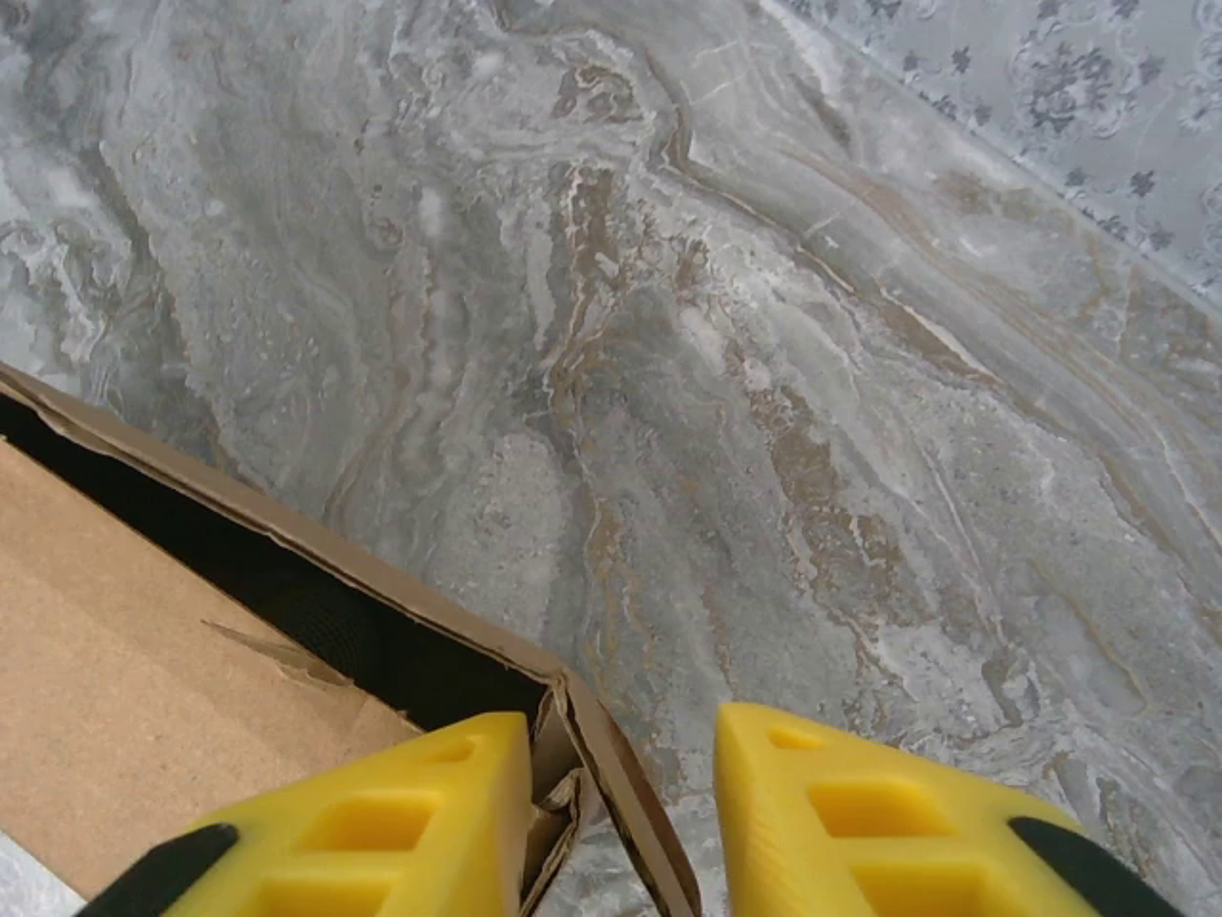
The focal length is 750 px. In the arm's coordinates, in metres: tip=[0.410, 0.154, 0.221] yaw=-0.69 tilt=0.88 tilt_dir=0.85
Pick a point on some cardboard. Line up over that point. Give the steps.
Cardboard: pixel (121, 635)
Going straight down, the gripper lands at: (604, 786)
Offset right in the image ≈ -0.085 m
Offset up in the image ≈ 0.021 m
Image right, in the arm's axes = (cos(yaw), sin(yaw)) = (cos(-0.69), sin(-0.69)) = (0.771, -0.637)
Image up, in the arm's axes = (-sin(yaw), cos(yaw)) = (0.637, 0.771)
Move = offset right * image right + offset up * image up = -0.085 * (0.771, -0.637) + 0.021 * (0.637, 0.771) = (-0.052, 0.070) m
New position = tip + move = (0.410, 0.154) + (-0.052, 0.070) = (0.358, 0.224) m
Length of the move = sqrt((-0.052)^2 + 0.070^2) = 0.087 m
Lined up already (within 0.02 m)? 0.087 >= 0.02, so no
